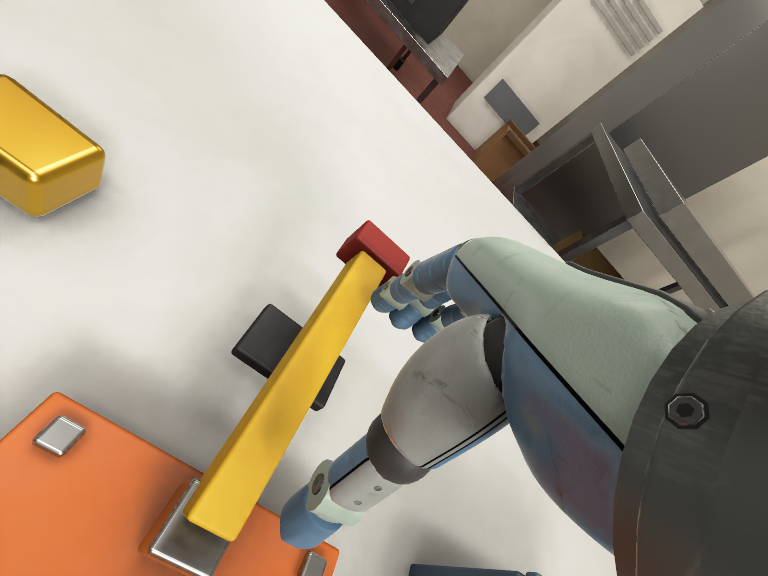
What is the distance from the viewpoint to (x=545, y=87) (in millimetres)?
2943

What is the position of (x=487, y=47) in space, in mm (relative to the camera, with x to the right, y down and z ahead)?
(1242, -2887, 4310)

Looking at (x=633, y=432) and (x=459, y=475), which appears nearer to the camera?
(x=633, y=432)

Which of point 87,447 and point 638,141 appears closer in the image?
point 87,447

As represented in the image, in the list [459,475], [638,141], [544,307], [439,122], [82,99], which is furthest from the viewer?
[439,122]

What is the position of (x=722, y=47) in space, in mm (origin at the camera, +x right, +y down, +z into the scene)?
(1283, -911, 1361)

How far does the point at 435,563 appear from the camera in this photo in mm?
253

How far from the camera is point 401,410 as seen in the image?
0.083m

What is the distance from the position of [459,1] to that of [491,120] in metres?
1.681

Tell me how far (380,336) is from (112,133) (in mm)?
247

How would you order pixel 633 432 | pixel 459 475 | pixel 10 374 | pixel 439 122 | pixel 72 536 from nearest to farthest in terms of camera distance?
1. pixel 633 432
2. pixel 72 536
3. pixel 10 374
4. pixel 459 475
5. pixel 439 122

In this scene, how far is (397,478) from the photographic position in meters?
0.088

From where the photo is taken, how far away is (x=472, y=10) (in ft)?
13.545

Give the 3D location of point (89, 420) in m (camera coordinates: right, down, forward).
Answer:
(-0.119, 0.054, 0.146)

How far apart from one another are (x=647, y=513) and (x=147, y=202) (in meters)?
0.286

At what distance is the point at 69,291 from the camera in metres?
0.190

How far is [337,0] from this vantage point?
294.1cm

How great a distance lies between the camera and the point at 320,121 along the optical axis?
41.5cm

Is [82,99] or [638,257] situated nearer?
[82,99]

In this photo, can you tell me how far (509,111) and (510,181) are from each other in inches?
53.30

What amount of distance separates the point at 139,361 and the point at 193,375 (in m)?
0.028

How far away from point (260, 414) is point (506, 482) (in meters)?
0.283

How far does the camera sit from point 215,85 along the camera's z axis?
332 millimetres
